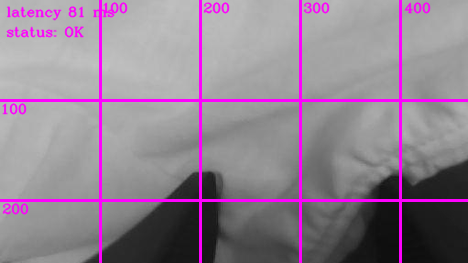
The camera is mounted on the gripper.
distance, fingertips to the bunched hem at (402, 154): 3 cm
